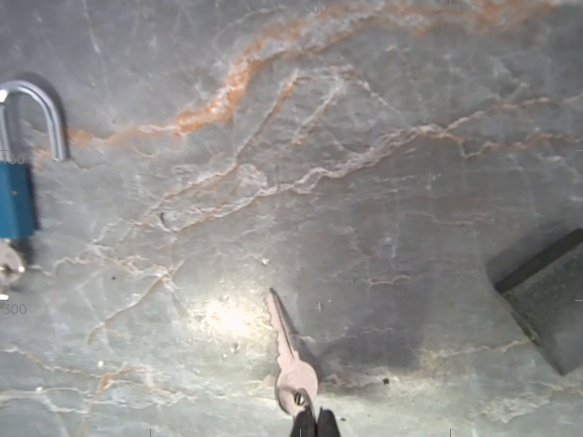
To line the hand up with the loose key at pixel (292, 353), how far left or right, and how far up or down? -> left 0.6 cm; up 0.4 cm
